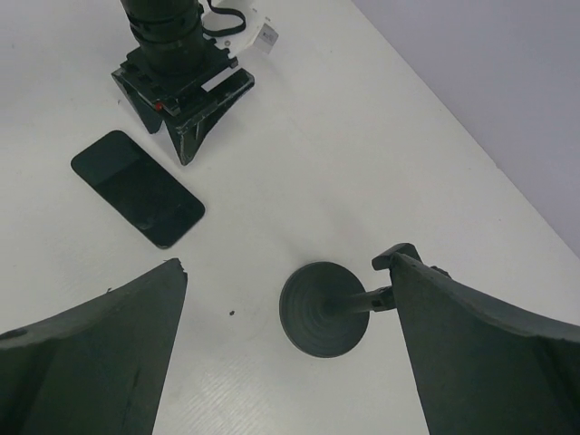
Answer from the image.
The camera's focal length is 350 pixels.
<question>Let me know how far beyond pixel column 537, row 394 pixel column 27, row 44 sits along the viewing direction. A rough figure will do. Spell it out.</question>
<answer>fourteen inches</answer>
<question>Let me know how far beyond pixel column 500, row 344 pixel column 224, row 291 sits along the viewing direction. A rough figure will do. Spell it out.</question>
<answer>thirteen inches</answer>
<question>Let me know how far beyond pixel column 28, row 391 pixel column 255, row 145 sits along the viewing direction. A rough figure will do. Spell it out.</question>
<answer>sixteen inches</answer>
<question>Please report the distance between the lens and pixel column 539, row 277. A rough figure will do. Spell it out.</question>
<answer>twenty-two inches</answer>
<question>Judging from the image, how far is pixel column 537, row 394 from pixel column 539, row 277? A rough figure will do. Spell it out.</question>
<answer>twenty-four inches</answer>
